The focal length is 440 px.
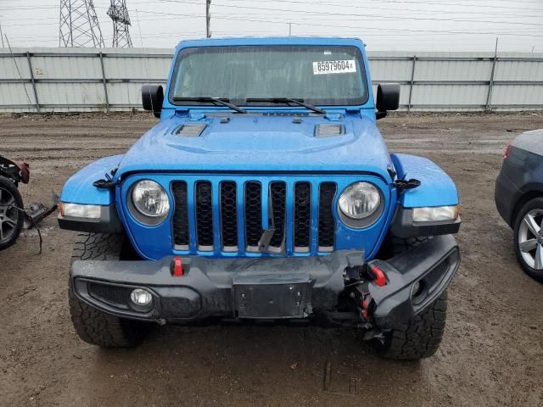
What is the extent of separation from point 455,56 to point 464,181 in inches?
440

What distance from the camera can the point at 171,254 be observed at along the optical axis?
248 cm

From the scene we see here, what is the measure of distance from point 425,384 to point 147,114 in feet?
51.5

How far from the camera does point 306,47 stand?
379 cm

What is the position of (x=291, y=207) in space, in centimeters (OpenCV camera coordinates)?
(10, 2, 233)

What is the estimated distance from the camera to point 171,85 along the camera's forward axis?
149 inches

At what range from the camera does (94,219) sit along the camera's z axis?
2.44 m

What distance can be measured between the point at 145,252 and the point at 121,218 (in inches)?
9.2

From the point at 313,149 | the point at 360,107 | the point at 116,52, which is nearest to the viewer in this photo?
the point at 313,149

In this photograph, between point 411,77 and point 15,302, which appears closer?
point 15,302

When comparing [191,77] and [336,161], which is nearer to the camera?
[336,161]

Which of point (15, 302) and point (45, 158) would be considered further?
point (45, 158)

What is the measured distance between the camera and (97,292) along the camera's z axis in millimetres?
2320

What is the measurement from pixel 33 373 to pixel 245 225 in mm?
1718

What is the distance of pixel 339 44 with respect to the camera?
12.5ft

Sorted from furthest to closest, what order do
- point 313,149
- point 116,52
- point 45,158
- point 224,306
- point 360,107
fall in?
point 116,52
point 45,158
point 360,107
point 313,149
point 224,306

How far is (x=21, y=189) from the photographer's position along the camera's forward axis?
6.93 meters

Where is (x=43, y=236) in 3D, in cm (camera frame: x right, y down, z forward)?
(-257, 38, 501)

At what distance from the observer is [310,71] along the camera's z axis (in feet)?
12.1

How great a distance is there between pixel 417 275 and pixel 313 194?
0.66 meters

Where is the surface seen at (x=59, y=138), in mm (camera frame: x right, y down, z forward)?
(-5522, -1693, 11562)

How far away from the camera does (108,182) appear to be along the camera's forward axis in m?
2.42

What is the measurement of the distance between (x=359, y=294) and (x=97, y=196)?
4.95 ft
